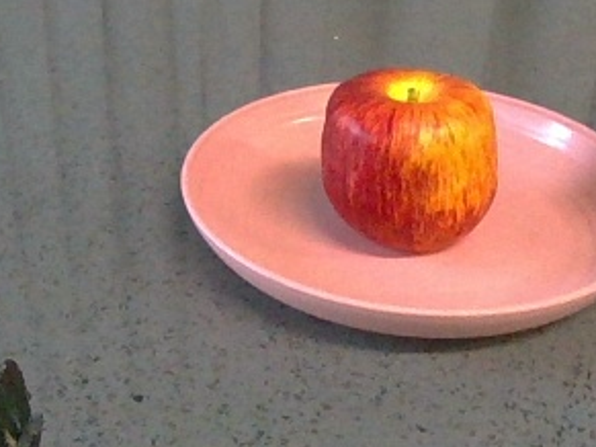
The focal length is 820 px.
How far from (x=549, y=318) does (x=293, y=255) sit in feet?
0.34

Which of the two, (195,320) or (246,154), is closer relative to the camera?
(195,320)

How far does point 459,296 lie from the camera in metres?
0.31

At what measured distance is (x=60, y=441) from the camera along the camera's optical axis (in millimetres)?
253

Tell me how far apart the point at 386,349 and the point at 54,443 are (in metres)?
0.12

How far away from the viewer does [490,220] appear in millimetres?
359

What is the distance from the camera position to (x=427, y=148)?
29.8cm

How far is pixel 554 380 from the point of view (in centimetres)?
28.2

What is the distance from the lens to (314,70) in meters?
0.54

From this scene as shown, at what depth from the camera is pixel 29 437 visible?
10.1cm

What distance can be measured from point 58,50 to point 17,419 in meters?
0.51

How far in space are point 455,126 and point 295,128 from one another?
0.13 metres

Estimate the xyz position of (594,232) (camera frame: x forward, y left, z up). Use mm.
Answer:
(345, -125, -4)

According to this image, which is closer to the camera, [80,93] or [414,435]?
[414,435]

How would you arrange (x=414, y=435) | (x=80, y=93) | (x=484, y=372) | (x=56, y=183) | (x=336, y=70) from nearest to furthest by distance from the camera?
1. (x=414, y=435)
2. (x=484, y=372)
3. (x=56, y=183)
4. (x=80, y=93)
5. (x=336, y=70)

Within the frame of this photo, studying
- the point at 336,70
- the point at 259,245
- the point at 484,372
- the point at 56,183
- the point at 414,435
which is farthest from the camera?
the point at 336,70

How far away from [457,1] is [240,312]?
0.46 metres

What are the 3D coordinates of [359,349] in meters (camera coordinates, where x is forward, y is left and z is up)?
(0.293, -0.022, -0.045)

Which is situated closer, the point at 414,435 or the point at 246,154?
the point at 414,435

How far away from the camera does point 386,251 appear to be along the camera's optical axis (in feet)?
1.11

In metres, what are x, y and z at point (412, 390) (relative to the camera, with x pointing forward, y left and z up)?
(0.276, -0.038, -0.056)

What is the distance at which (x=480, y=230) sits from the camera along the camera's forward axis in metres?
0.35

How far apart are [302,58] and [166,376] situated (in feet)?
1.08
